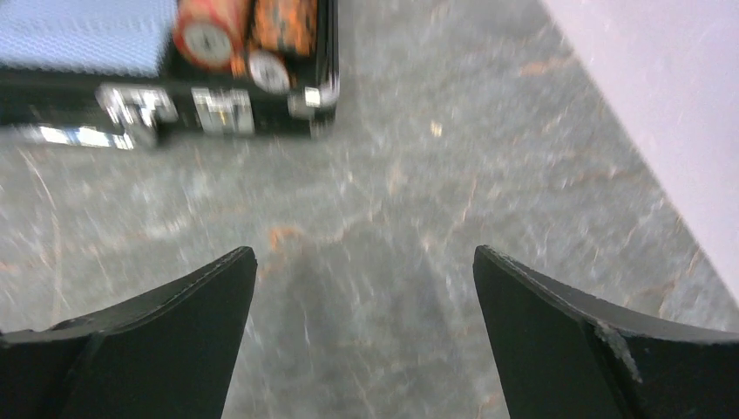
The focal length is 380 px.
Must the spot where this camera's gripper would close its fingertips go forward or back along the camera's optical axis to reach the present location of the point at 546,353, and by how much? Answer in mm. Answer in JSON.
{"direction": "back", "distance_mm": 59}

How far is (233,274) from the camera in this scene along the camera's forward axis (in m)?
0.124

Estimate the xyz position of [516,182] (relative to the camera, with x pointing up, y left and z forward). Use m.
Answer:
(0.018, -0.096, 0.241)

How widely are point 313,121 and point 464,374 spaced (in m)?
0.155

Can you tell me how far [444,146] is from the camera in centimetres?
24.7

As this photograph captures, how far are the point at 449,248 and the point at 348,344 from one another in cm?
7.7

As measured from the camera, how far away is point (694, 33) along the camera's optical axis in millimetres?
255

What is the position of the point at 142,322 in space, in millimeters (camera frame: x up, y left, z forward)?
(-23, 46, 76)

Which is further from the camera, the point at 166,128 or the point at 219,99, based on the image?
the point at 166,128

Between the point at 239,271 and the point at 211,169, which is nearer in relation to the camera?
the point at 239,271

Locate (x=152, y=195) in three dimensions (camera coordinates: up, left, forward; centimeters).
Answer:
(0.9, 11.6, 20.2)

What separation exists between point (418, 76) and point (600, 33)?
18.0cm

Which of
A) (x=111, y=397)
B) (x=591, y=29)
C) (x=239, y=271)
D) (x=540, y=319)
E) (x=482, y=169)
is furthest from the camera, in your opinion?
(x=591, y=29)

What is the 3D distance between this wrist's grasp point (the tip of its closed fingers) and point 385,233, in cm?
6.3

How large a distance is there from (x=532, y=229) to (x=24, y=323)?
0.858 feet

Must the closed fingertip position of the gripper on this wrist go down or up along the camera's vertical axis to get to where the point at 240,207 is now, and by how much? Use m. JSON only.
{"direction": "up", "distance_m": 0.019}

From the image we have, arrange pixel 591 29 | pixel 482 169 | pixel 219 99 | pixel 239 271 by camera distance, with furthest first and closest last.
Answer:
pixel 591 29 → pixel 482 169 → pixel 219 99 → pixel 239 271

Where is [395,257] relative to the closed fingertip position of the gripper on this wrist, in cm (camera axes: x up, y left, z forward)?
(-0.8, -1.6, 5.6)

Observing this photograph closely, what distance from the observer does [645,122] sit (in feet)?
0.940

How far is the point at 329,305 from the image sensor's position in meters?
0.188

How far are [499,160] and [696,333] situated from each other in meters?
0.192

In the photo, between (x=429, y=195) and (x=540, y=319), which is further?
(x=429, y=195)

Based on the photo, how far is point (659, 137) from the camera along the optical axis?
11.04 inches

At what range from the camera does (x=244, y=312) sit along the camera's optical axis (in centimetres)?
13.6

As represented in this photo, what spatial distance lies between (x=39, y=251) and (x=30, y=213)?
2.3cm

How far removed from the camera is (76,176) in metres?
0.200

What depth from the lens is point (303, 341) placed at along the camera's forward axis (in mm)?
179
